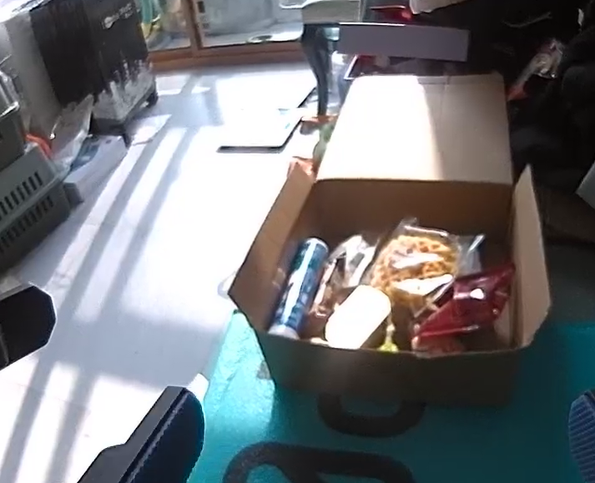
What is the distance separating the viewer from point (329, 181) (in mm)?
607

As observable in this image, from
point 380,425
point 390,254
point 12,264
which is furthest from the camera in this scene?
point 12,264

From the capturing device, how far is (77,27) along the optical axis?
1649 millimetres

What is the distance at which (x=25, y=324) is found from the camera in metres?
0.133

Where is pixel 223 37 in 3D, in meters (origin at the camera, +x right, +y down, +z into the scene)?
(-0.425, -1.075, 2.581)

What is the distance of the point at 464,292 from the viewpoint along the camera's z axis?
0.449 metres

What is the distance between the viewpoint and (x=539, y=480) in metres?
0.366

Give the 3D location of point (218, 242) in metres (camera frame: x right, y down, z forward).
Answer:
(-0.213, 0.002, 1.365)

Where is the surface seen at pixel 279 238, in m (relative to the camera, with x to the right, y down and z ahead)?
(-0.019, -0.003, 0.521)

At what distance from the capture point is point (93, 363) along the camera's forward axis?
1127mm

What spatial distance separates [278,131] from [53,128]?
91.0cm

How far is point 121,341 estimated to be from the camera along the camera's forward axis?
116.4 centimetres

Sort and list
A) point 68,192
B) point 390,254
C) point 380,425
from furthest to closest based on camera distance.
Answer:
point 68,192
point 390,254
point 380,425

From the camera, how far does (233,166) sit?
1639 millimetres

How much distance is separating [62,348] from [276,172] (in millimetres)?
808

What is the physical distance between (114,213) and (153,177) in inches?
7.89

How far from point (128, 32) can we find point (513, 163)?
70.41 inches

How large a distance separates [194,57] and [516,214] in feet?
7.402

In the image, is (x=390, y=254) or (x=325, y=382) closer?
(x=325, y=382)

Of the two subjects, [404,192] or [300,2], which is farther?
[300,2]

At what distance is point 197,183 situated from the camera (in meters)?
1.612

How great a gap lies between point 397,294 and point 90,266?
44.90 inches

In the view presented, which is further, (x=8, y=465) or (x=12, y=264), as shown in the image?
(x=12, y=264)
